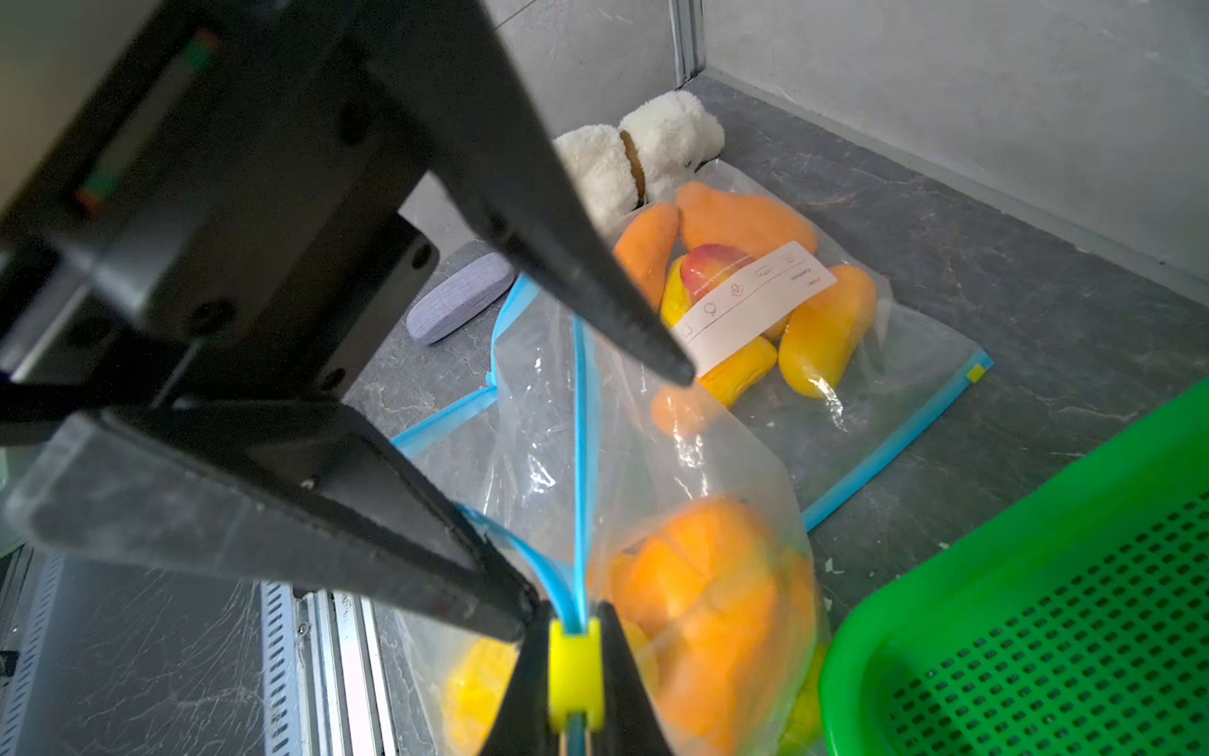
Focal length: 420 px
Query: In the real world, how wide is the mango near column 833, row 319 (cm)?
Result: It's about 5.6 centimeters across.
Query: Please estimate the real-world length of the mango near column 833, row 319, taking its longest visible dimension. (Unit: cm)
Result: around 11.0 centimeters
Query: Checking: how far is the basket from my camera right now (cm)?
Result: It's about 25.6 centimeters away.
